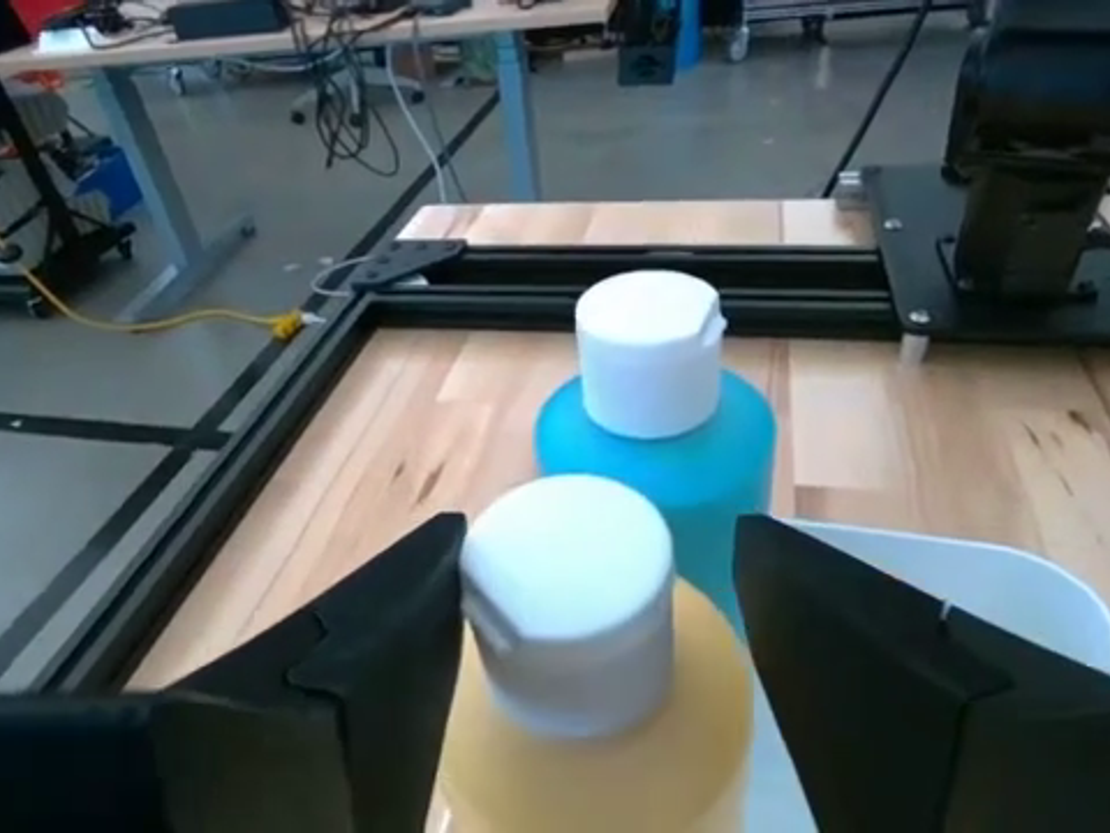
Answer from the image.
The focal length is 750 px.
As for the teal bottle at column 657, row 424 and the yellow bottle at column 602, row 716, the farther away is the teal bottle.
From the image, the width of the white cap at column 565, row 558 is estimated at 2.5 cm.
